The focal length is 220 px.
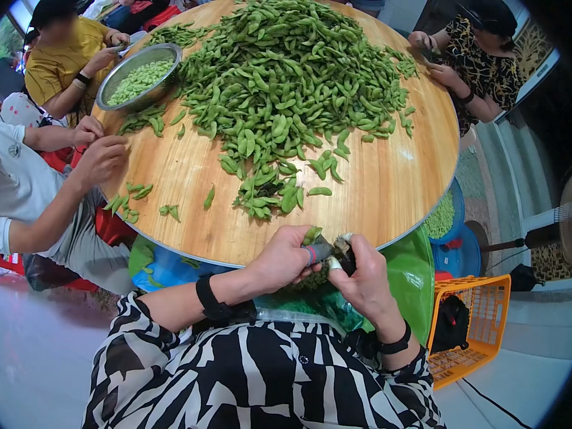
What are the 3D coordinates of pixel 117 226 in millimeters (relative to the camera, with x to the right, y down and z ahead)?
(-676, 42, 690)

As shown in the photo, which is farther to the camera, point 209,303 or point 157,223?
point 157,223

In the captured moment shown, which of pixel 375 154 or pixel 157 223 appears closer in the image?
pixel 157 223

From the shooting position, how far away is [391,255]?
0.483m

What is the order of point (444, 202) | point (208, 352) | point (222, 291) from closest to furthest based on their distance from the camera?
point (208, 352), point (222, 291), point (444, 202)

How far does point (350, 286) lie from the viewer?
26.4 centimetres

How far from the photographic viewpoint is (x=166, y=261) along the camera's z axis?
432 millimetres

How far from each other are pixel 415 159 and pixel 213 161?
0.424m

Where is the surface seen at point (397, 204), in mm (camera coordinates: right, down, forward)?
(218, -22, 391)

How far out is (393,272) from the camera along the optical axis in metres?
0.465

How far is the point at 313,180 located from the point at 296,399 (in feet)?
1.102

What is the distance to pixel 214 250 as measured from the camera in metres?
0.350

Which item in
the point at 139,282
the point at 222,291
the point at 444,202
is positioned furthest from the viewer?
the point at 444,202

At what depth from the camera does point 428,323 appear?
15.33 inches

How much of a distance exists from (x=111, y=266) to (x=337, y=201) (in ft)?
2.225

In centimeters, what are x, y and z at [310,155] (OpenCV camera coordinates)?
(4.8, -11.1, 40.0)

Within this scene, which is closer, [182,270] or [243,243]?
[243,243]

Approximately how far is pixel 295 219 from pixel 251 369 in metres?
0.247

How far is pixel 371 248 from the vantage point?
0.266m

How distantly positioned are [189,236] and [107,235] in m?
0.617

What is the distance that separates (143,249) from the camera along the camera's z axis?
441 millimetres

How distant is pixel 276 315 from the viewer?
33.5 centimetres

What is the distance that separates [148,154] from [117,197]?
113mm
